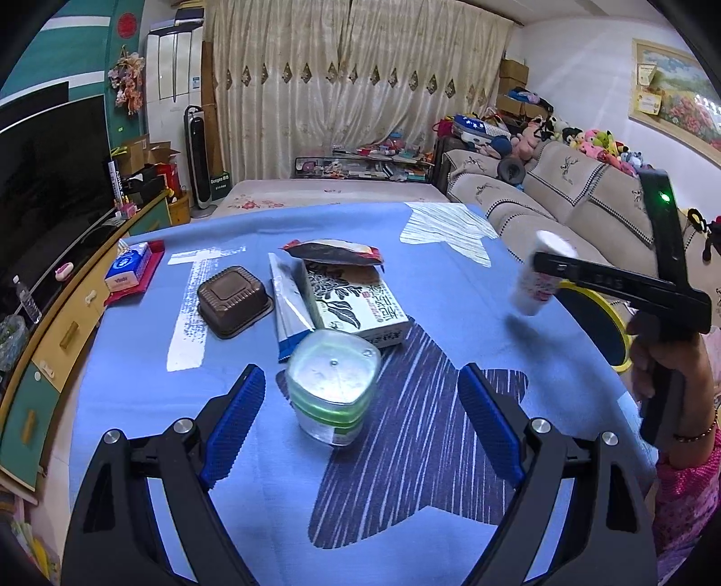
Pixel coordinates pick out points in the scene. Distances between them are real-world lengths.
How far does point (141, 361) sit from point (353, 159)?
2.511m

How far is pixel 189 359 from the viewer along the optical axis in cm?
21.5

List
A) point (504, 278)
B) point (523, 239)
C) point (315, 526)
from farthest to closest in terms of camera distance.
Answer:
point (523, 239), point (504, 278), point (315, 526)

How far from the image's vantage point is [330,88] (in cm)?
208.2

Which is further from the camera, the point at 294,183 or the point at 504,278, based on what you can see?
the point at 294,183

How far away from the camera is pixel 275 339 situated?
0.802ft

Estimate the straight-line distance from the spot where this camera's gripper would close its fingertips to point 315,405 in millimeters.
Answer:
34

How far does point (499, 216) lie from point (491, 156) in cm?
89.7

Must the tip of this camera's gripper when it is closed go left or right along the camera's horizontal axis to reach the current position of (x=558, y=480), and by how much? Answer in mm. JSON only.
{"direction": "right", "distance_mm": 50}

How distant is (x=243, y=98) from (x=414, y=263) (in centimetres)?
271.4

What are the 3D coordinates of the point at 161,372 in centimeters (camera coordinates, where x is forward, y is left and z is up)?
(19.9, 17.9, -6.8)

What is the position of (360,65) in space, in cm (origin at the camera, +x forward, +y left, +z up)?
(192.9, -1.2, 218.2)

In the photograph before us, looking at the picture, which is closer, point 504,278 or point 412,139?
point 504,278

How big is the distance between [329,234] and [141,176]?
1886 millimetres

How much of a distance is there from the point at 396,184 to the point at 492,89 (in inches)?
63.65

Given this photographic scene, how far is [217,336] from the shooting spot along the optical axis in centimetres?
23.8

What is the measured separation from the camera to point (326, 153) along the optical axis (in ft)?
8.004

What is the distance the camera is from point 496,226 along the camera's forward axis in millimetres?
1414

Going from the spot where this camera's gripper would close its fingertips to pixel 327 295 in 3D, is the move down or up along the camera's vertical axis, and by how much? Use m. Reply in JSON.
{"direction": "up", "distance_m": 0.037}

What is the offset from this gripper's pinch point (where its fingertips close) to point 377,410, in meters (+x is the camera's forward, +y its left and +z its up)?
(0.069, -0.015, -0.051)

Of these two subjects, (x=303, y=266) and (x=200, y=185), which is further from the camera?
(x=200, y=185)

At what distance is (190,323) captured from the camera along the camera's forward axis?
0.246m

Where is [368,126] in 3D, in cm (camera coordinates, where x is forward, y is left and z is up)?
(239.7, -9.8, 170.9)

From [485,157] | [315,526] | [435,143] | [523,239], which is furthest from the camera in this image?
[435,143]

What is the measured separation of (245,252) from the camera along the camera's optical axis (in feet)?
1.128

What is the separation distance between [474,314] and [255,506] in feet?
0.909

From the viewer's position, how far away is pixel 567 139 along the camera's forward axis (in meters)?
1.455
